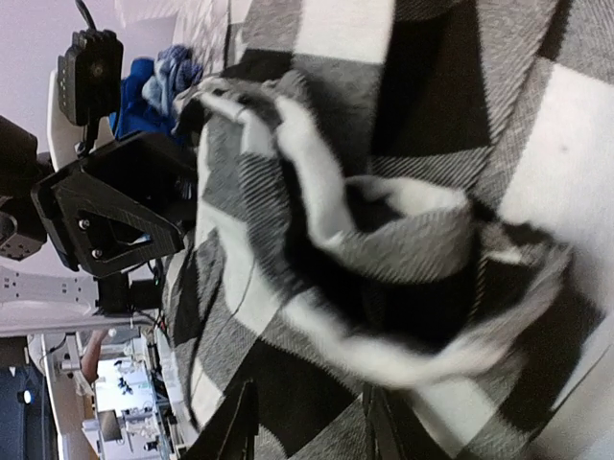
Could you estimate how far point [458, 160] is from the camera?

~8.2 centimetres

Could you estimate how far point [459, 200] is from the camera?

~7.9 centimetres

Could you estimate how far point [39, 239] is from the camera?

~23.9 centimetres

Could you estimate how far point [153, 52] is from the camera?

~57.7 centimetres

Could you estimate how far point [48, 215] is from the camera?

~15.9 centimetres

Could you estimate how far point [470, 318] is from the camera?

~7.9 centimetres

